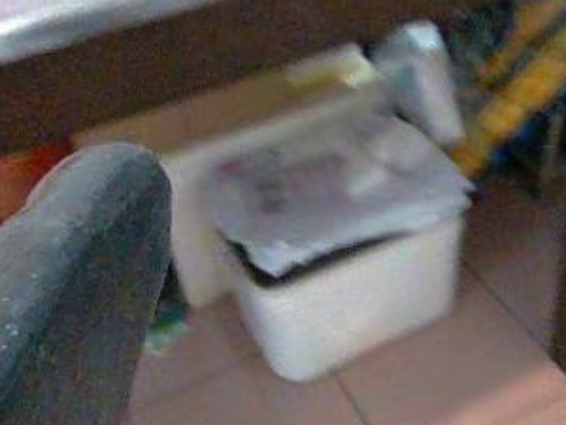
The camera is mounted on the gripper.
Please report the distance between the lens and the white bin @ x=342, y=263. Measure in mm. Leave out the unit.
Answer:
991
Which is at a greater distance from the camera, the surface at x=366, y=295 or the surface at x=29, y=331?
Answer:
surface at x=366, y=295
How far does the camera sit from the surface at x=548, y=390, in mm? Leave out the unit.
Answer:
1007
I'm wondering how far the surface at x=17, y=284 is from the white bin @ x=342, y=263. Measure in mm. Leave out the unit.
Answer:
928
Which one is deeper in the image, the surface at x=17, y=284 or the surface at x=555, y=87?
Answer:
surface at x=555, y=87
